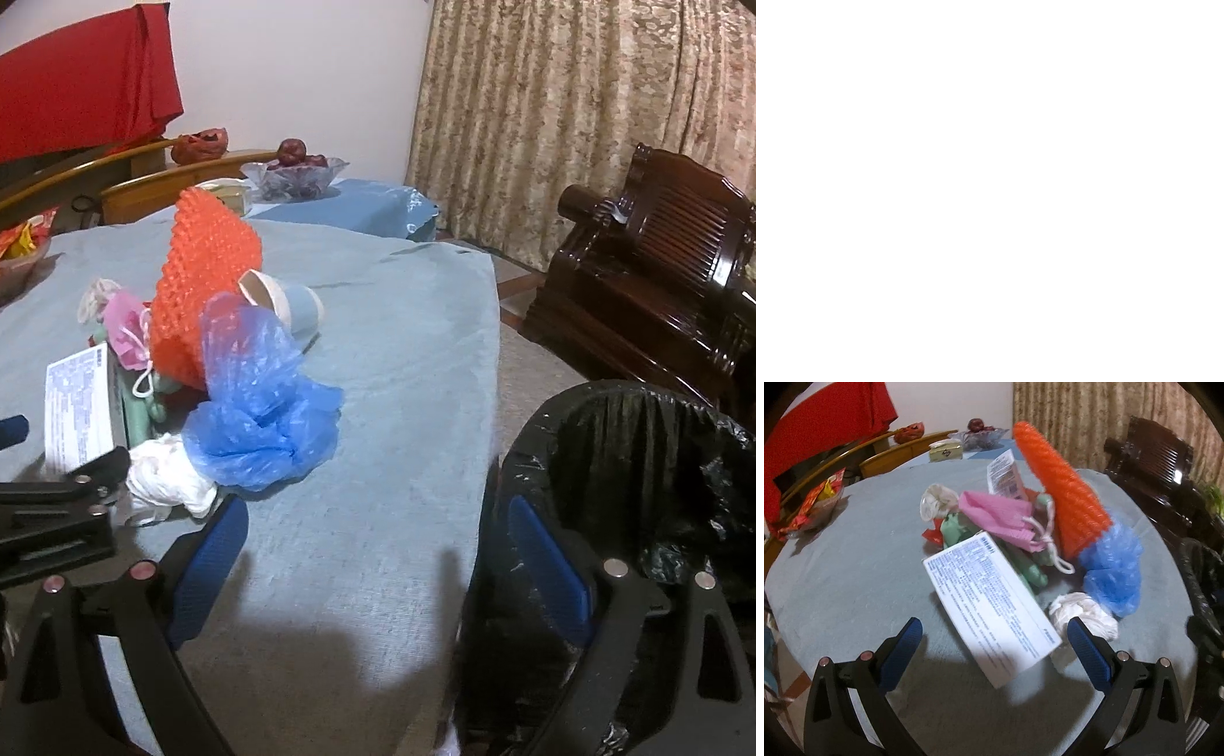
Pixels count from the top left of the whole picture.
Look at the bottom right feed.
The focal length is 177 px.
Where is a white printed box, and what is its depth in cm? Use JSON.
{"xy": [991, 606], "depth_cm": 11.2}
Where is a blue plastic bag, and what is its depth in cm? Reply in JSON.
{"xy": [1112, 566], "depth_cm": 12.5}
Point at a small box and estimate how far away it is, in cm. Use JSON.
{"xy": [945, 451], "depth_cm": 48.3}
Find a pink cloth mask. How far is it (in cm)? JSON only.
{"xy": [999, 517], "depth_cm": 13.2}
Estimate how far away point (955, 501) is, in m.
0.169
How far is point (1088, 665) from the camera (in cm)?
7.7
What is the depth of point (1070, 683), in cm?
10.8
